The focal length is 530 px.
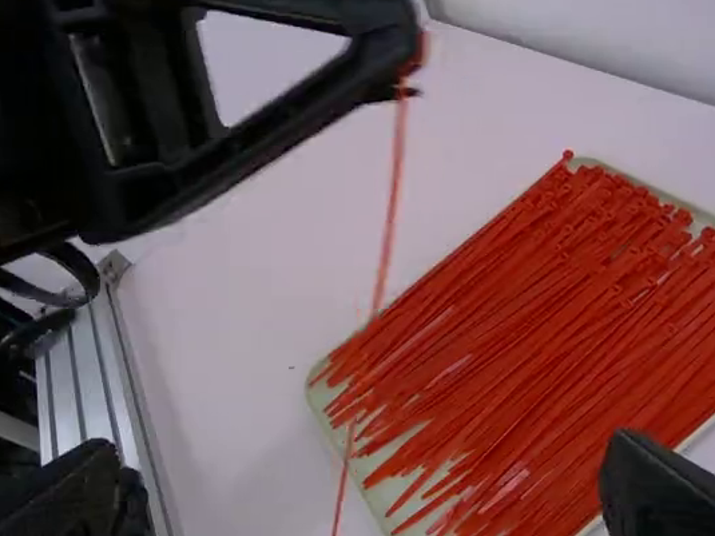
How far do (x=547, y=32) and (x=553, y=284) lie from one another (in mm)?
393

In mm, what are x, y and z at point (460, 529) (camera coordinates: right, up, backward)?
(76, -194, -384)

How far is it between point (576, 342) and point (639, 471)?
1.208 ft

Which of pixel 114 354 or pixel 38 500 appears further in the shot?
pixel 114 354

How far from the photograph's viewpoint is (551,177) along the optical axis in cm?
53.8

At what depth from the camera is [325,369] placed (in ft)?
1.709

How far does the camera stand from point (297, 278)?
2.055ft

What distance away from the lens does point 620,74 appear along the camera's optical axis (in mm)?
619

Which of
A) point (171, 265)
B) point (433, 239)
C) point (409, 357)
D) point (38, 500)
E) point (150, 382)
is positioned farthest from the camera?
point (171, 265)

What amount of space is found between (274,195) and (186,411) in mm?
321

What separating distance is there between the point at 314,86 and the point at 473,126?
0.575 meters

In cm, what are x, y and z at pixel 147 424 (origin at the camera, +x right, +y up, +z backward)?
(-23.4, -17.4, -58.0)

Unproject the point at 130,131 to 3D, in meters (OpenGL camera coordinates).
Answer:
(-0.050, 0.030, -0.115)

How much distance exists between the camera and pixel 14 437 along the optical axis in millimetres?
1066

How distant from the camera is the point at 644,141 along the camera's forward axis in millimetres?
525

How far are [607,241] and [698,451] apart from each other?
187mm

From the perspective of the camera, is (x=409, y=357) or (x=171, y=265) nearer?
(x=409, y=357)

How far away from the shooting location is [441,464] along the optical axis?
42.0 cm

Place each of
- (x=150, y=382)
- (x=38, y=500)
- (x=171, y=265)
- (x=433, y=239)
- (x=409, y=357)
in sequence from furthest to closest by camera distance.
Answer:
(x=171, y=265)
(x=150, y=382)
(x=433, y=239)
(x=409, y=357)
(x=38, y=500)

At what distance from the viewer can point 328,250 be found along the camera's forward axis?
0.632 meters

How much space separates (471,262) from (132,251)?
1.755ft

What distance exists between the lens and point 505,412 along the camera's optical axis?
0.419 metres

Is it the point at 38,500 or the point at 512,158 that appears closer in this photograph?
the point at 38,500
